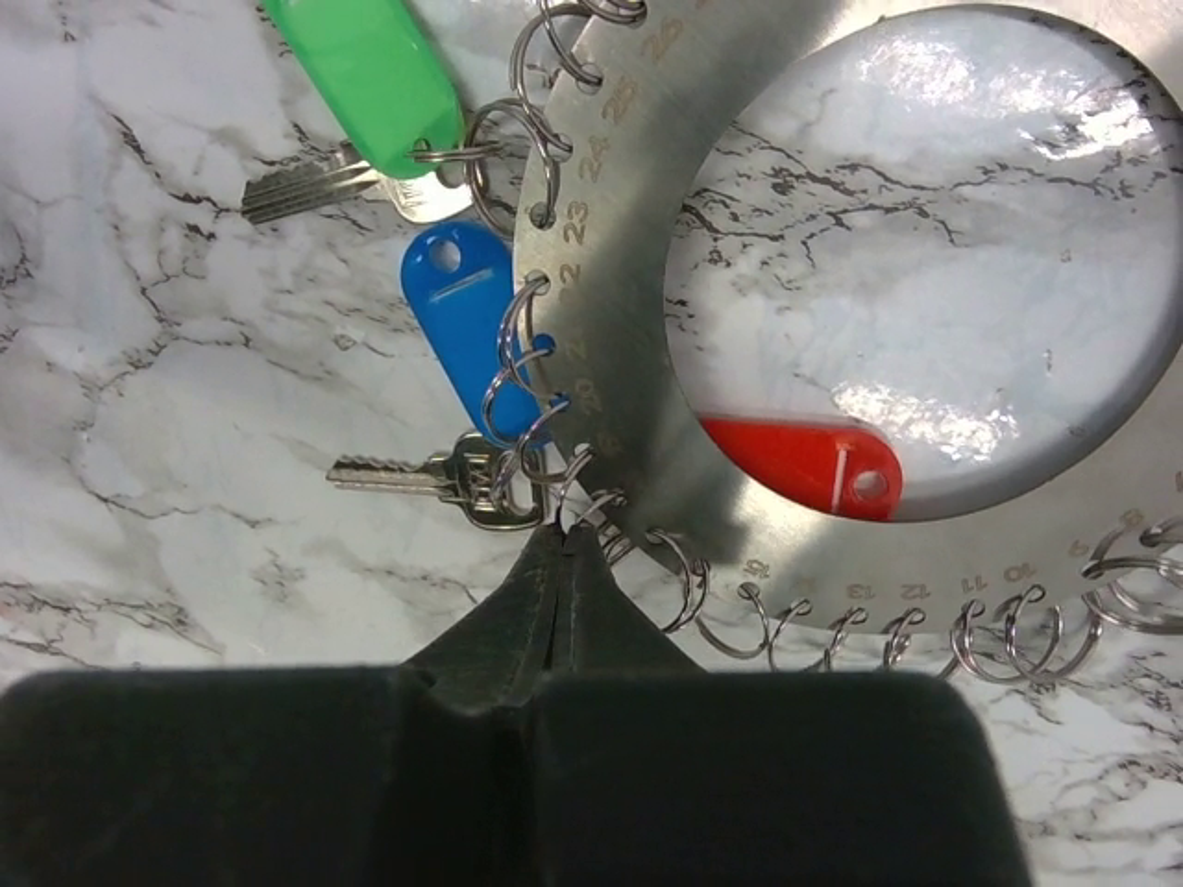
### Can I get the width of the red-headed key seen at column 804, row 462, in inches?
Approx. 0.6in

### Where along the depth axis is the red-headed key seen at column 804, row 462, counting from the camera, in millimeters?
Approx. 143mm

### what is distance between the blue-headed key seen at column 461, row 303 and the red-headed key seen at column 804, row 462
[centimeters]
Approx. 7.4cm

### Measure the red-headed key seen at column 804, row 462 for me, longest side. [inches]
Approx. 1.4in

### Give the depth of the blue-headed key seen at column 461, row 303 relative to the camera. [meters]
Approx. 0.141m

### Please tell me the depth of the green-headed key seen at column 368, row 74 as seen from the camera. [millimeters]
Approx. 127mm

